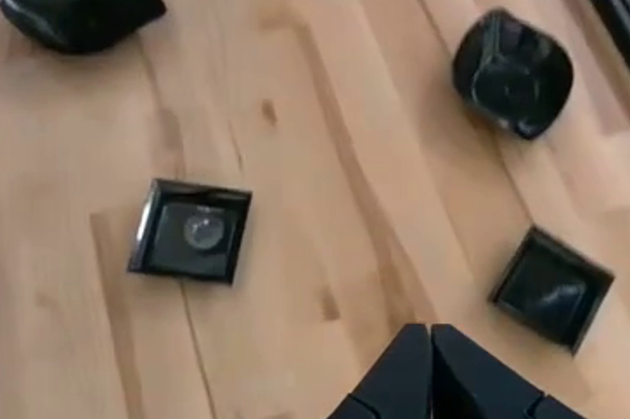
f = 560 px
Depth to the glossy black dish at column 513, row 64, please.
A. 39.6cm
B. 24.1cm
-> A
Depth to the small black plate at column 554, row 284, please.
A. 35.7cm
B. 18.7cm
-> A
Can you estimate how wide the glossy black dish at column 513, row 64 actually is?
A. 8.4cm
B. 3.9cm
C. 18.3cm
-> A
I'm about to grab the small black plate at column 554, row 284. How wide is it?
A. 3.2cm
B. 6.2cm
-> B
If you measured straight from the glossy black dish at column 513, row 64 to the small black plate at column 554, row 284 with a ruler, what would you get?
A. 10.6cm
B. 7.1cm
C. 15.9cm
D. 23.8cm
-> C
